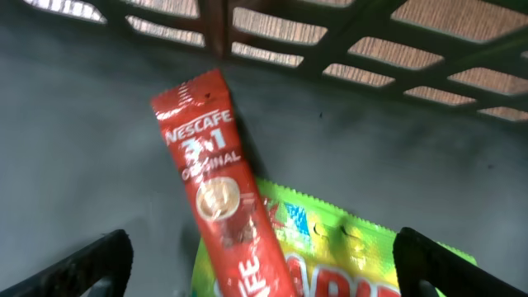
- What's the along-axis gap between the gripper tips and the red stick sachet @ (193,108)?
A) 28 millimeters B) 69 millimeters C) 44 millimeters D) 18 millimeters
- C)
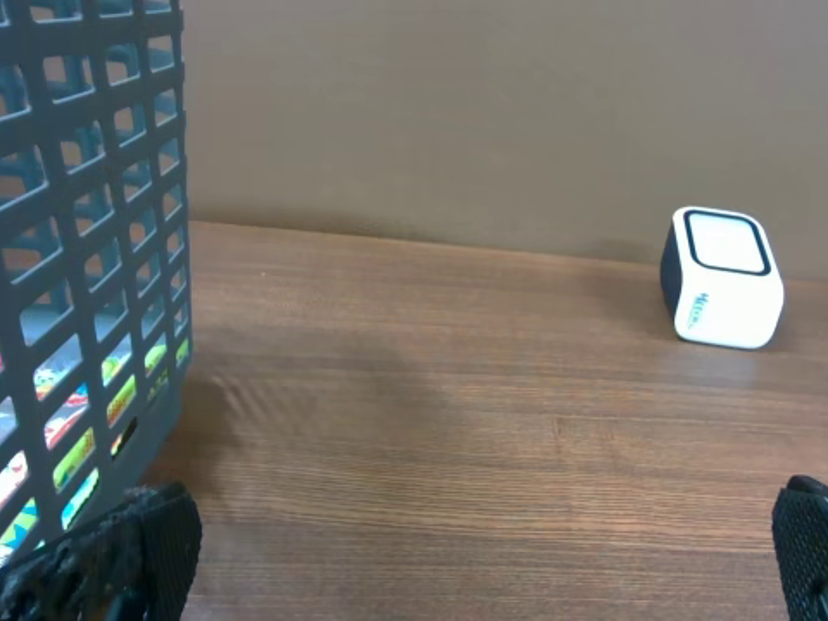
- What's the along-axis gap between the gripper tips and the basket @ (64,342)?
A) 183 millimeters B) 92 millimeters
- B)
